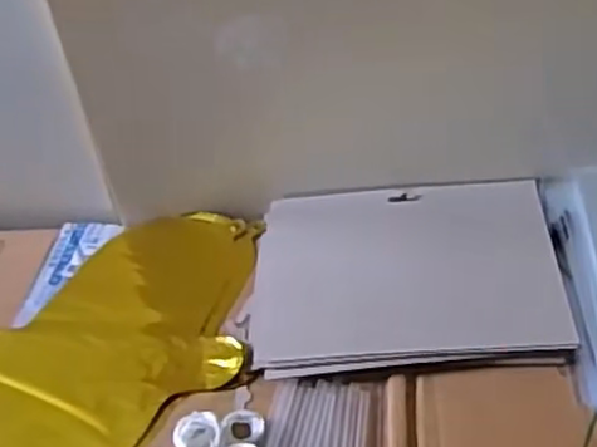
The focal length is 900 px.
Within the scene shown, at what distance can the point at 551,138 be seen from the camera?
69.6cm

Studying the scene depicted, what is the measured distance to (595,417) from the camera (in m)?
0.518

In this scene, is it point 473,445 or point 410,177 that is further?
point 410,177

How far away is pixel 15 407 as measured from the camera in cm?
56.4

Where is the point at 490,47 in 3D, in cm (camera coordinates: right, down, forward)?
(15.1, -13.8, 70.0)

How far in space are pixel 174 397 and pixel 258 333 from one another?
7.5 cm

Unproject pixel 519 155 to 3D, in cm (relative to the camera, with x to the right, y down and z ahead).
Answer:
(17.4, -5.4, 70.2)

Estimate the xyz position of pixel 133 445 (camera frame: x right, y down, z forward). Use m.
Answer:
(-0.099, 0.134, 0.540)

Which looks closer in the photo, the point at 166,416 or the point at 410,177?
the point at 166,416

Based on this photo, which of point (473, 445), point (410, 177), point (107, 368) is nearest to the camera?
point (473, 445)

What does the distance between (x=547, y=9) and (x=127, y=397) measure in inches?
16.80

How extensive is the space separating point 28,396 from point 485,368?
28.7 cm

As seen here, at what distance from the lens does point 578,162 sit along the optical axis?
69.1 cm

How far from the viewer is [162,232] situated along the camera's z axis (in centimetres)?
70.1

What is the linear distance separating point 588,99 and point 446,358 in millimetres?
253

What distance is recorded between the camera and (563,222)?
63.5 centimetres

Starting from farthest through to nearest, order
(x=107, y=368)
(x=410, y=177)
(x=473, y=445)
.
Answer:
(x=410, y=177)
(x=107, y=368)
(x=473, y=445)

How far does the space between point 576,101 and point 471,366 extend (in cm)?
24.9

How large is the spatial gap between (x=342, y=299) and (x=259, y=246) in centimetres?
7.6

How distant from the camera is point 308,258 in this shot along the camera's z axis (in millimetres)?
663

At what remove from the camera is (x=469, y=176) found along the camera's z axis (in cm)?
70.6

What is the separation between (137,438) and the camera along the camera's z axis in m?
0.544
